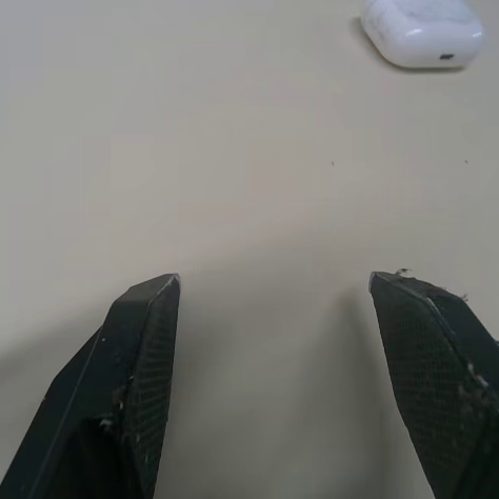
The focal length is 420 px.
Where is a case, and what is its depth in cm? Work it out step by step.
Location: (423, 30)
Edge pixels: (365, 34), (483, 34)
Size in the image = 483 - 365 = 118 px
Real size ~ 5.3 cm
Depth = focal length * real size / size in the image = 420 * 5.3 / 118 = 18.9 cm
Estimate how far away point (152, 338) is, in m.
0.07
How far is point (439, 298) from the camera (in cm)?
7.5
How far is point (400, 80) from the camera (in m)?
0.18
